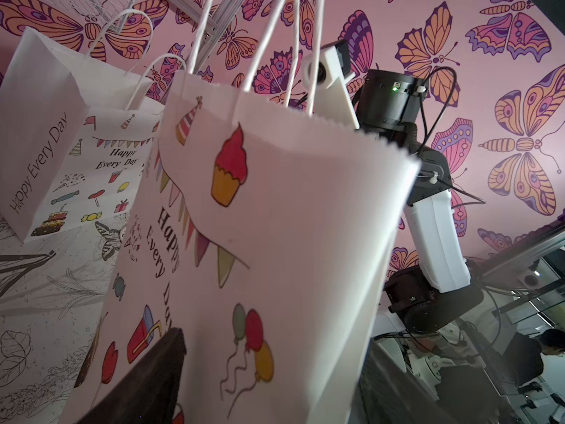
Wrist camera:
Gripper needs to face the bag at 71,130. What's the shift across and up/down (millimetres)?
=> left by 259 mm, up by 32 mm
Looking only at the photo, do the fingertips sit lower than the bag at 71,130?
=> yes
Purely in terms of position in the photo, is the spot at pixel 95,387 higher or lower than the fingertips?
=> lower
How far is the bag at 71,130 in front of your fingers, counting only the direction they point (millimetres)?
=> about 261 mm
